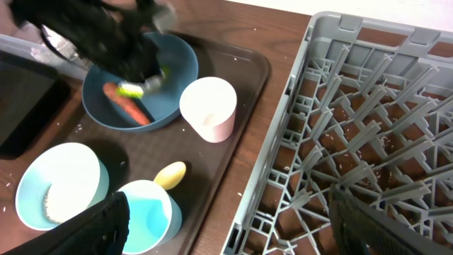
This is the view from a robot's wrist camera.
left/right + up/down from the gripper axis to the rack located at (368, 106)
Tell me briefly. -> Move the gripper 7.9 in right and 1.4 in down.
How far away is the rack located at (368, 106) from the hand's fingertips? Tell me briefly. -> It's 12.1 in.
